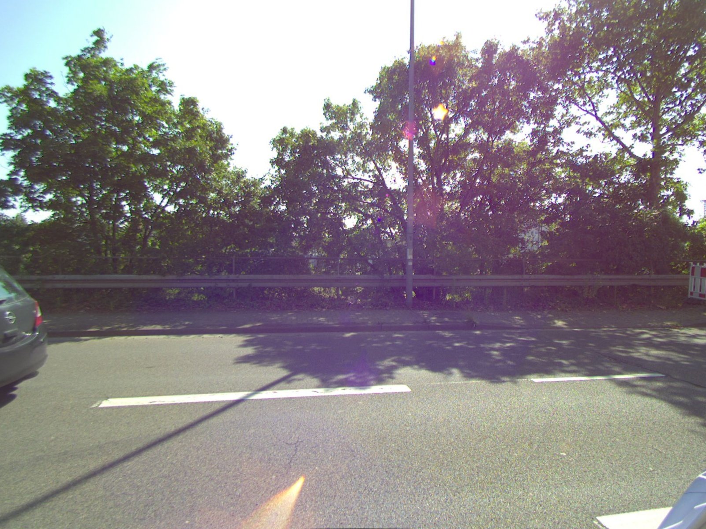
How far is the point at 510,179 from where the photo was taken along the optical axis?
1417 cm

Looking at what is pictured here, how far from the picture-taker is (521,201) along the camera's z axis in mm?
13828

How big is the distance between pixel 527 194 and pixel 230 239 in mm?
9158

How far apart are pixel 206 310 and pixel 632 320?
9.92m

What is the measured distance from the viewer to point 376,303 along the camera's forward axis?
11193mm

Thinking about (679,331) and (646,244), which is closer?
(679,331)

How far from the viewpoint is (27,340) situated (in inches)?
160

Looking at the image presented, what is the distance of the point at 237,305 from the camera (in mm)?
10767

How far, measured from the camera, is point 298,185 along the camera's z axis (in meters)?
12.4

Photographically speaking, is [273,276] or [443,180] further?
[443,180]

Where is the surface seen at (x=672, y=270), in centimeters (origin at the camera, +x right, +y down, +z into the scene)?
(1131, 22, 1529)

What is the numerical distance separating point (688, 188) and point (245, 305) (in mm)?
17120

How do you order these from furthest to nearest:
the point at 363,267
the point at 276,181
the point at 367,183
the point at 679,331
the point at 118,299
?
the point at 367,183 → the point at 363,267 → the point at 276,181 → the point at 118,299 → the point at 679,331

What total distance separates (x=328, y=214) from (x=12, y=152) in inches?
311

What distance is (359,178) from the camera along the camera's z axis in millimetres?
13612

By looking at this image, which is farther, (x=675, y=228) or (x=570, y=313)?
(x=675, y=228)

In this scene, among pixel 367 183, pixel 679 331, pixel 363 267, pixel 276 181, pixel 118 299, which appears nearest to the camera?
pixel 679 331

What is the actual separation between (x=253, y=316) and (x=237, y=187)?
3.96 meters

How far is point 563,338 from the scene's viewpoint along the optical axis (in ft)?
26.7

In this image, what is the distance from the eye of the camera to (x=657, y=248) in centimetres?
1251

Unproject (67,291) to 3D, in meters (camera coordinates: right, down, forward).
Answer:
(-7.01, 0.63, 10.90)

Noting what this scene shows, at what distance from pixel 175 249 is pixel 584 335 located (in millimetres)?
9465

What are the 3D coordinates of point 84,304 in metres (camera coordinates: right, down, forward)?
(-6.32, 0.91, 10.47)
